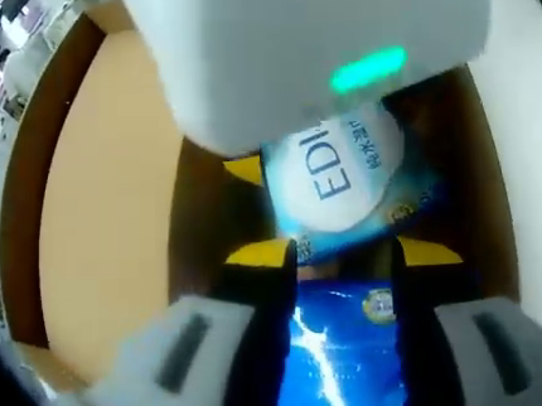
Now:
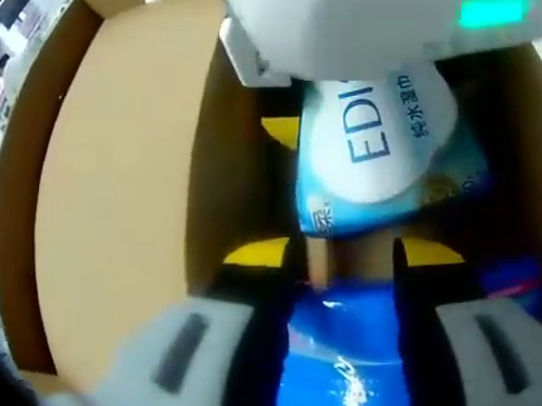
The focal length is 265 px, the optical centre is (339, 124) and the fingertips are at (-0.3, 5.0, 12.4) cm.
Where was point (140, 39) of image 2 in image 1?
[137, 60]
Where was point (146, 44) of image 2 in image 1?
[142, 65]
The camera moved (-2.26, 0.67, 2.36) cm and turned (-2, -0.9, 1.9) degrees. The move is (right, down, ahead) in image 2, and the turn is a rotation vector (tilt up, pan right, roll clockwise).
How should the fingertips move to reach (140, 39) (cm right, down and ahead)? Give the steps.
Match in image 1: (137, 60)
Lens distortion: too large to triangulate
Estimated depth: about 13.4 cm
Right of the camera: about -13.4 cm
Down from the camera: about -5.7 cm
From the fingertips = (right, down, depth) - fingertips = (-13.4, -5.7, 13.4) - (-0.3, 5.0, 12.4) = (-13.1, -10.7, 1.0) cm
Is that point where the fingertips would close? no
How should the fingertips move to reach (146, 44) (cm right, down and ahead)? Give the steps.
Match in image 1: (142, 65)
Lens distortion: too large to triangulate
Estimated depth: about 13.1 cm
Right of the camera: about -12.3 cm
Down from the camera: about -5.1 cm
From the fingertips = (right, down, depth) - fingertips = (-12.3, -5.1, 13.1) - (-0.3, 5.0, 12.4) = (-12.0, -10.1, 0.7) cm
Is that point where the fingertips would close? no
